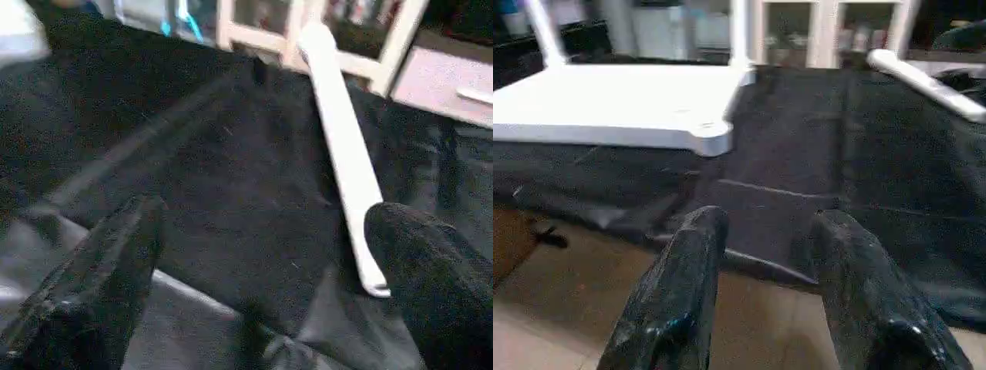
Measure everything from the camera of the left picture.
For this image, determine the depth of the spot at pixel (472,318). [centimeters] Around 6.1 cm.
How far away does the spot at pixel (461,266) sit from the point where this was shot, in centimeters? Around 6.6 cm.
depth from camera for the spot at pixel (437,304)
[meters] Around 0.069 m.
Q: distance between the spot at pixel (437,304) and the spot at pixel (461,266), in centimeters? Around 1.1 cm.
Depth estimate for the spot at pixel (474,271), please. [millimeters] Around 64 mm.
